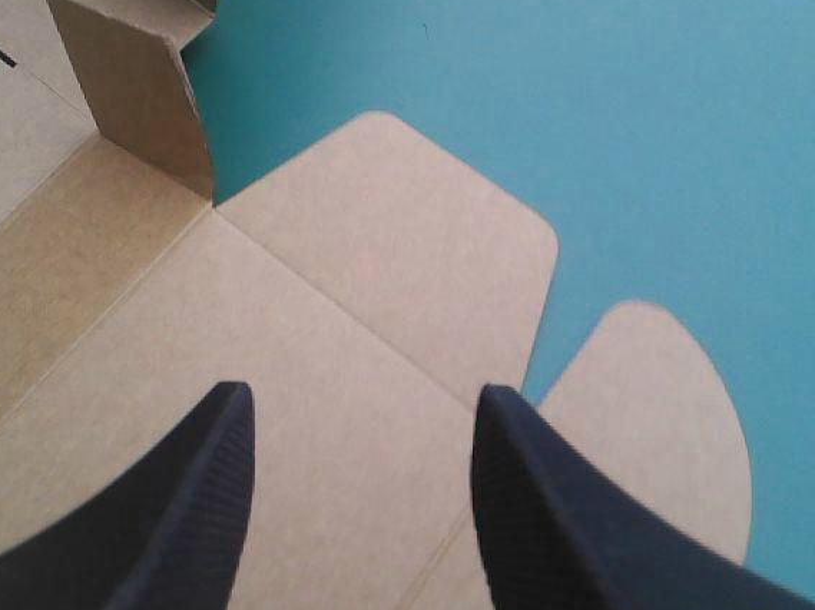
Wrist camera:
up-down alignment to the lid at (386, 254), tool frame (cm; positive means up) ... -6.1
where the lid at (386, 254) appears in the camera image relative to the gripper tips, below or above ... above
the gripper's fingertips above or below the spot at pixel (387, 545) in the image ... above
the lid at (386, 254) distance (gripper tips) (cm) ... 25.0
